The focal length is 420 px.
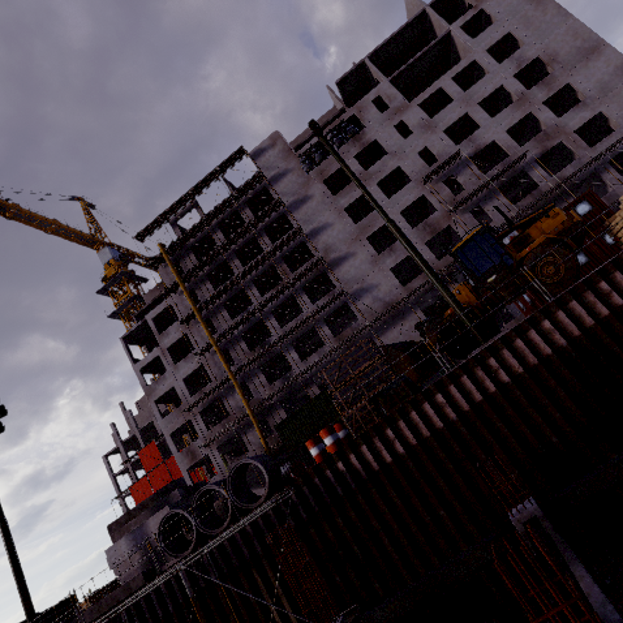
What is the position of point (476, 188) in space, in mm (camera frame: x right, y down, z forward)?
(15173, -11308, 37397)

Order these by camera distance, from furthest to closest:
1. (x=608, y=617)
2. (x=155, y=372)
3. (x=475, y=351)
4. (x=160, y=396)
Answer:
(x=155, y=372)
(x=160, y=396)
(x=475, y=351)
(x=608, y=617)

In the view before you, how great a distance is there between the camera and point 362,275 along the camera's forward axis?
39735mm

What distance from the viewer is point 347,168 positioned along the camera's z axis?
1650 cm

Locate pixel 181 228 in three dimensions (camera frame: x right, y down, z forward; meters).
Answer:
(-15.31, -9.80, 50.37)

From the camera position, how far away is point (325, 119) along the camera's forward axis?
53.4 meters

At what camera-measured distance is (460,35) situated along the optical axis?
40.4 meters

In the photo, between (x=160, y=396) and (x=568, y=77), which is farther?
(x=160, y=396)

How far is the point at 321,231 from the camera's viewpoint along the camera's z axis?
42.0 metres

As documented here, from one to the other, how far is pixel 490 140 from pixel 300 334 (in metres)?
25.6

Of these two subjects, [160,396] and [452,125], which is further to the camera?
[160,396]

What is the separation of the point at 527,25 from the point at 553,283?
37.3m

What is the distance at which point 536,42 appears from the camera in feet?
124

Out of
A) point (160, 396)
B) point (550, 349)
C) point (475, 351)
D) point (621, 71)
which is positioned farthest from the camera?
point (160, 396)

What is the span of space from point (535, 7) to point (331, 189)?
2579 centimetres

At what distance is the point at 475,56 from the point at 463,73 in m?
1.94

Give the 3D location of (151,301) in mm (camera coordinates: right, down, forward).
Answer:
(-19704, -1194, 52959)

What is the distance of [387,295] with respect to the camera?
38593 mm

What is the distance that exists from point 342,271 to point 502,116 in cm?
2075

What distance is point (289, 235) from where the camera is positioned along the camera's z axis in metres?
41.2

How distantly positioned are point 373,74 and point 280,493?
148 ft

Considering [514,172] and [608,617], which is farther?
[514,172]

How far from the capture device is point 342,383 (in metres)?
15.3
